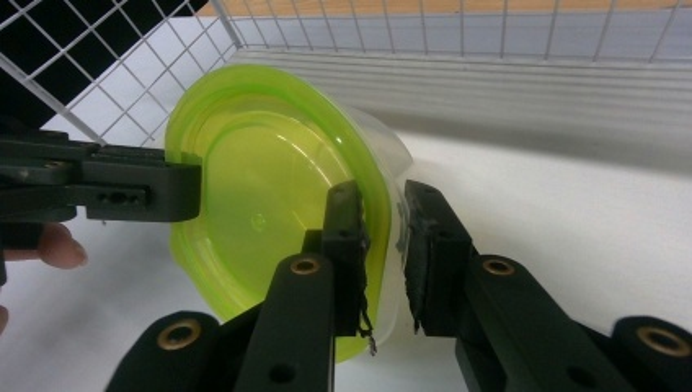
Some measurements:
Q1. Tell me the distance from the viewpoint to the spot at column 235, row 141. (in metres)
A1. 0.136 m

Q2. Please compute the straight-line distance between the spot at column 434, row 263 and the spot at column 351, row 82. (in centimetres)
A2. 20.6 cm

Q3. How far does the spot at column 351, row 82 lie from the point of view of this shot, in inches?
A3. 10.1 in

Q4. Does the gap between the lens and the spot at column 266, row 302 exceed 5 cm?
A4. Yes

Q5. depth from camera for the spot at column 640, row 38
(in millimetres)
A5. 208 mm

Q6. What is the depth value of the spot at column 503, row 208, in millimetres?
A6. 168 mm

